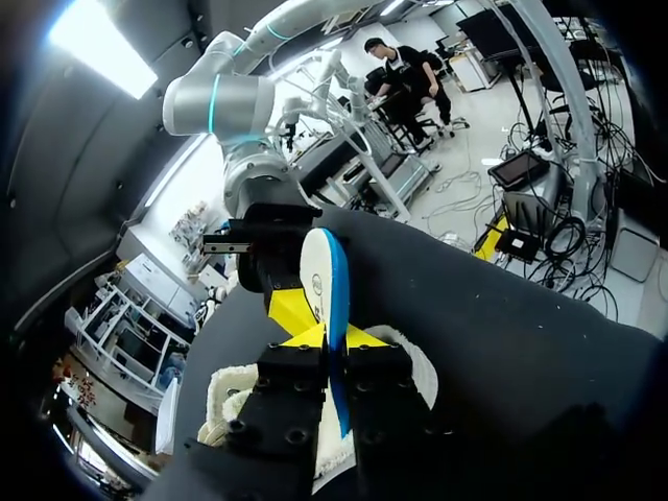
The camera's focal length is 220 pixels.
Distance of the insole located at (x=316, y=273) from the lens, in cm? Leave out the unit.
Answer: 12.7
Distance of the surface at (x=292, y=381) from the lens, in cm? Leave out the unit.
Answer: 7.6
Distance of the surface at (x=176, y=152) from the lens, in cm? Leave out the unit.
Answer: 324.7
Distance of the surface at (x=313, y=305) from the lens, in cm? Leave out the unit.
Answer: 12.7
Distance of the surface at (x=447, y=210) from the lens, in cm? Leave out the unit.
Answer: 135.9
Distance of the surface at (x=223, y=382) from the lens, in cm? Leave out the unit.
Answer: 10.8
